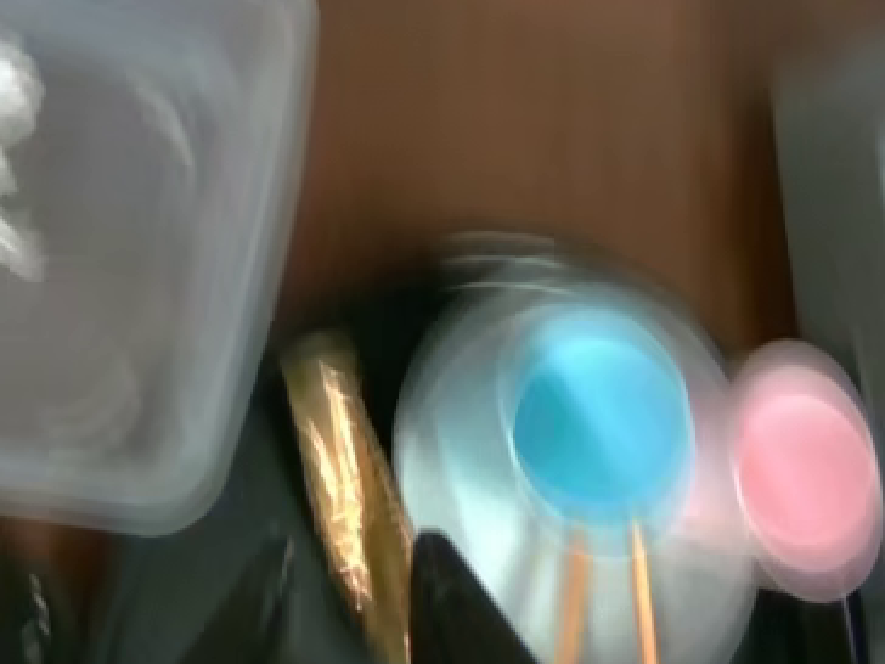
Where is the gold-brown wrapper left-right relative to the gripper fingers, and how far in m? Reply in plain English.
The left/right displacement of the gold-brown wrapper relative to the tool tip is 0.001 meters right.
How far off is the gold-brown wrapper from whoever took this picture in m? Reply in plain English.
The z-distance from the camera to the gold-brown wrapper is 0.326 meters.
